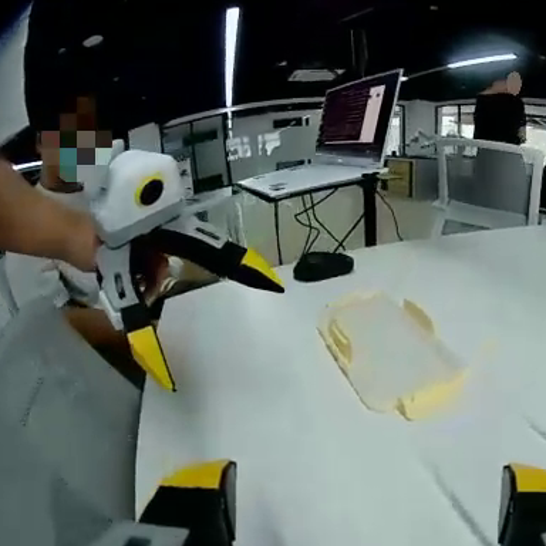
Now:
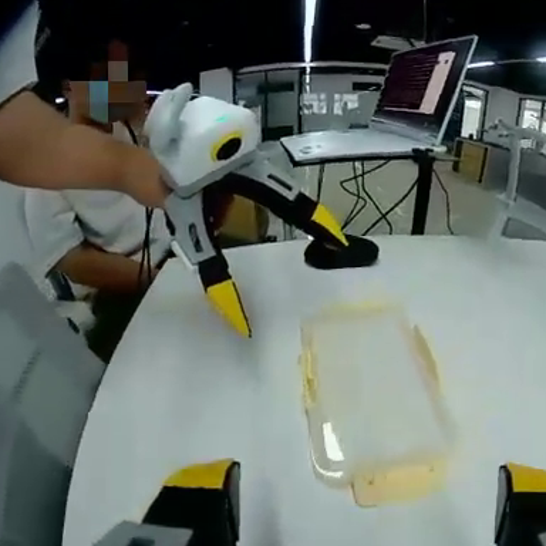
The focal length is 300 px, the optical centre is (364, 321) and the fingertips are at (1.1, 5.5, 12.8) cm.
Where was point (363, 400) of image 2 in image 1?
[383, 354]
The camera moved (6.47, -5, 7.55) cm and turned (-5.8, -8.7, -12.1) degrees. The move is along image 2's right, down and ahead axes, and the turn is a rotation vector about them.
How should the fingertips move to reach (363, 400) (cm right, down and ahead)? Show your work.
Match in image 1: (383, 354)
Lens distortion: small
Corrected for the turn = (383, 354) rotated by (5.8, 8.7, 12.1) degrees = (425, 332)
Disparity in y = 332 - 400 = -68 px
Pixels from centre = 332 - 321 = 11 px
Depth = (focal length × move down - pixels from centre × move ahead) / disparity = (300 × (-5) - 11 × 7.55) / (-68) = (-1500 - 83.05) / (-68) = -1583.05 / (-68) = 23.3 cm
Right of the camera ≈ -0.1 cm
Down from the camera ≈ 6.3 cm
From the fingertips = (right, down, depth) - fingertips = (-0.1, 6.3, 23.3) - (1.1, 5.5, 12.8) = (-1.2, 0.8, 10.5) cm
Between the fingers? no
